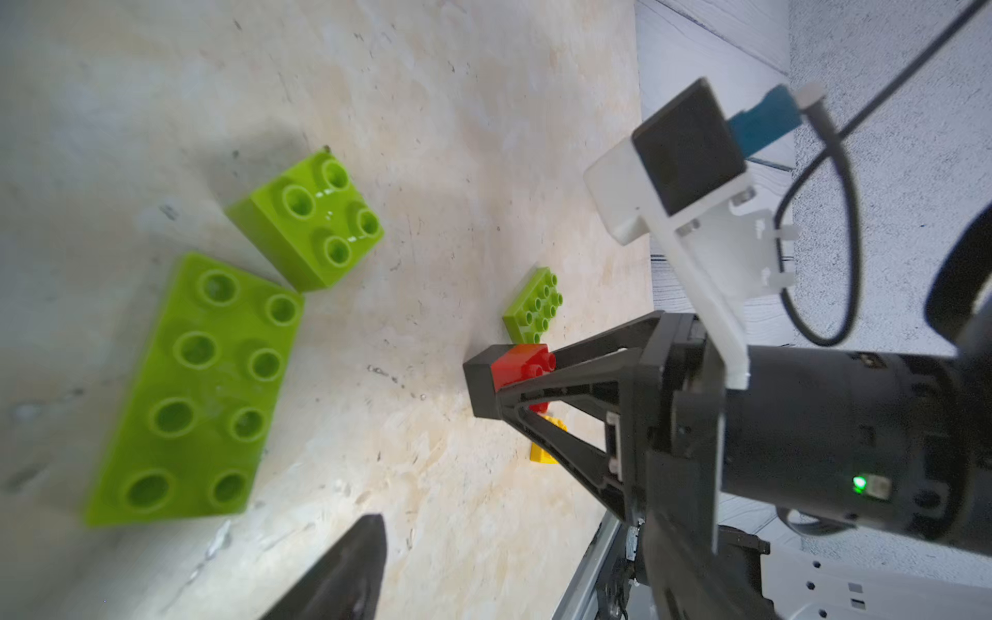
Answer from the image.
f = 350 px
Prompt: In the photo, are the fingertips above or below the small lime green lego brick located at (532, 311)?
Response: Below

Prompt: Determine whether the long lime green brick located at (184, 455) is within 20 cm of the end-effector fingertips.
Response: Yes

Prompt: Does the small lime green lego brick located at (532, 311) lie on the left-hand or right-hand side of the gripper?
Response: Right

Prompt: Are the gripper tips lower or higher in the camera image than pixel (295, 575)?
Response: Higher

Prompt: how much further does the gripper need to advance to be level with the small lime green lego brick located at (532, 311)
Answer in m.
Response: Approx. 0.154 m

